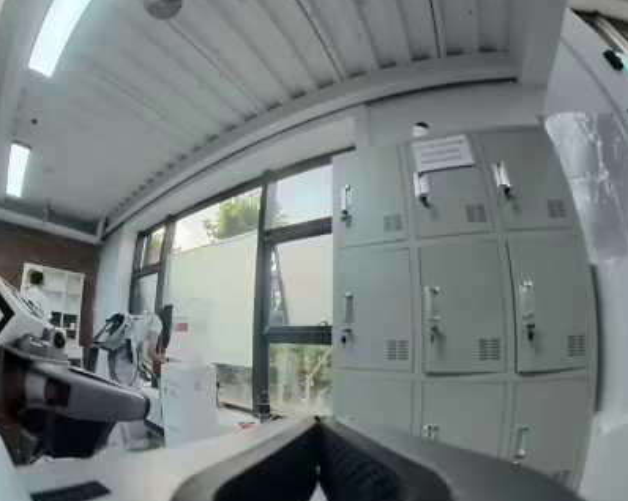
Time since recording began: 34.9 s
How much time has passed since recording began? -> 34.9 seconds have passed since recording began.
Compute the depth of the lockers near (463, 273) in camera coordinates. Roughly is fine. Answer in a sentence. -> The depth is 69 cm.
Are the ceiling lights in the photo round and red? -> No, they're long and white.
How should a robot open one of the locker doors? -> Grip its handle and pull gently.
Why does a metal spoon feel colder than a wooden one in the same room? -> Metal conducts heat away from your hand faster than wood does.
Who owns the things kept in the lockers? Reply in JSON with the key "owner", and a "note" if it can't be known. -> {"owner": null, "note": "The photo can't show who owns them."}
